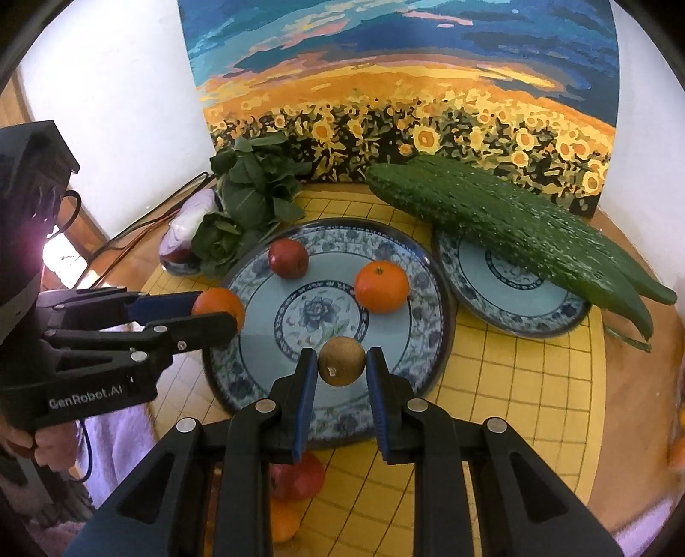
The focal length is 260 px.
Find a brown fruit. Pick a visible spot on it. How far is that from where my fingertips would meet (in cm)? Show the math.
Where the fingertips would meet: at (345, 359), depth ~ 12.9 cm
Brown fruit: at (342, 361), depth ~ 11.8 cm
Forward = object depth - fingertip depth = 11.8 - 12.9 = -1.1 cm
Right of the fingertips ~ -0.1 cm
Down from the fingertips ~ -0.2 cm
Total distance = sqrt(forward**2 + right**2 + down**2) = sqrt((-1.1)**2 + (-0.1)**2 + (-0.2)**2) = 1.1 cm
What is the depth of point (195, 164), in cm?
37.0
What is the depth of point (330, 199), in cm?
27.1
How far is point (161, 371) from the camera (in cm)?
8.9
